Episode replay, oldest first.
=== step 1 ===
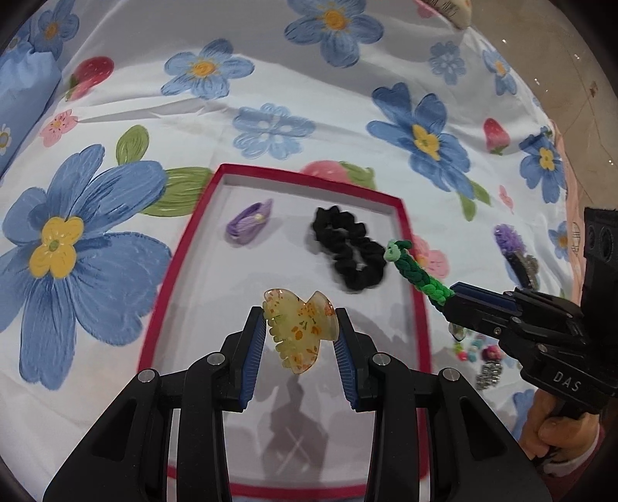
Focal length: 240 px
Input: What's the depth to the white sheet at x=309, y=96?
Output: 31.9 centimetres
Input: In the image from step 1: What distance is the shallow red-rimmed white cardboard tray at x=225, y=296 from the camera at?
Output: 18.4 centimetres
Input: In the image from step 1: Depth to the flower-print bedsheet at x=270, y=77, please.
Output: 29.5 centimetres
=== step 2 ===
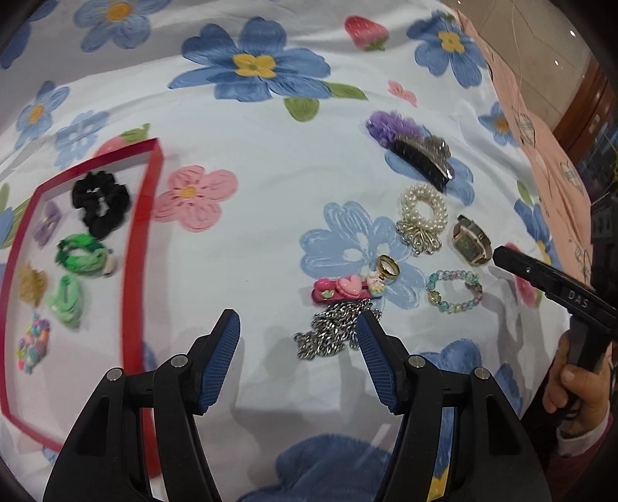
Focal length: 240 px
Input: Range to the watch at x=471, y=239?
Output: 19.1 centimetres
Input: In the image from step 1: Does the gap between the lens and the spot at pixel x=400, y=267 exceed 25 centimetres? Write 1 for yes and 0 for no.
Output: 0
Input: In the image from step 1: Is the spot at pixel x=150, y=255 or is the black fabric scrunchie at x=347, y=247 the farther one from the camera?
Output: the black fabric scrunchie at x=347, y=247
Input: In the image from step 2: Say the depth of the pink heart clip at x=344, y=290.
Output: 16.2 centimetres
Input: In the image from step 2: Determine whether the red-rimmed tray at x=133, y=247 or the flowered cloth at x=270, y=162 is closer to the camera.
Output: the red-rimmed tray
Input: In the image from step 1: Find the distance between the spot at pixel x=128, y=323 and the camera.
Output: 14.4 centimetres
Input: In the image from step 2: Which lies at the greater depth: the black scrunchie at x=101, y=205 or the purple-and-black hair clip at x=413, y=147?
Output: the purple-and-black hair clip
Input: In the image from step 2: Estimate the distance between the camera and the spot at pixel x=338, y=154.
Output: 24.2 centimetres
